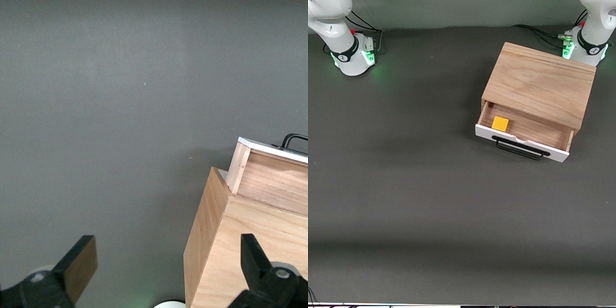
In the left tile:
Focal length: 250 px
> How far must you still advance to be level with the open drawer at (298, 183)?
32.1 cm
> What side-to-side motion aligns the claw with the open drawer at (298, 183)?
Right by 23.1 cm
